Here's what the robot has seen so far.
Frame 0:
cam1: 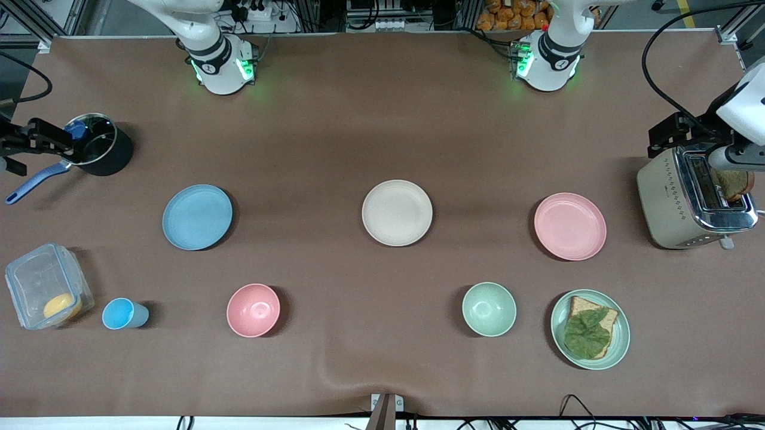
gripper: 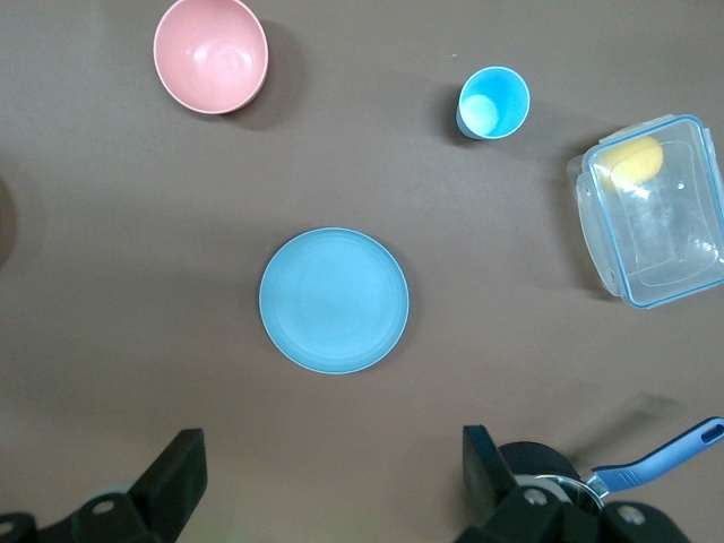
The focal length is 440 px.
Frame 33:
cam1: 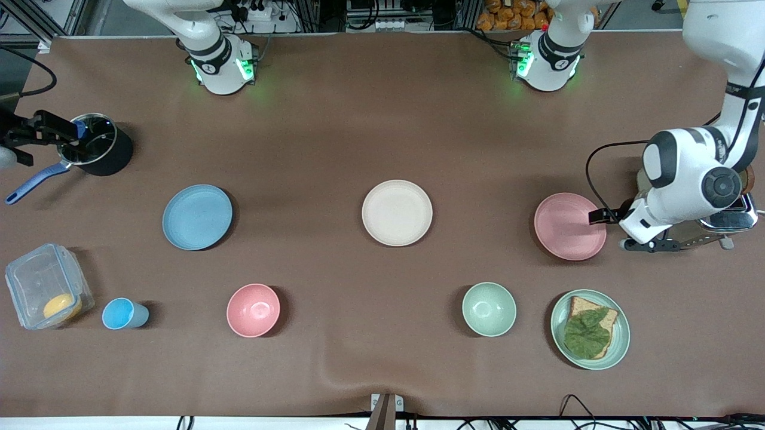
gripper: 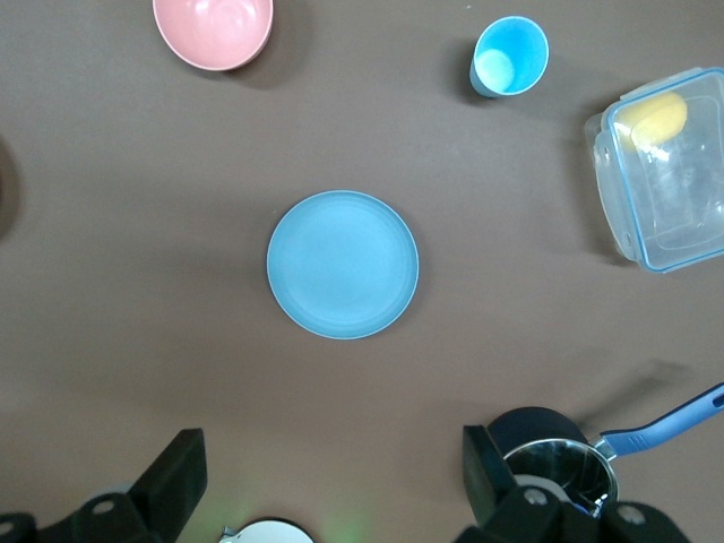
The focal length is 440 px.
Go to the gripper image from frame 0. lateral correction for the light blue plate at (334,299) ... left
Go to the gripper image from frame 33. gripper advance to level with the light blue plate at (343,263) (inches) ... 17
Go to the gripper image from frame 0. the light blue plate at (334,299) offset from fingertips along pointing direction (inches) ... 17
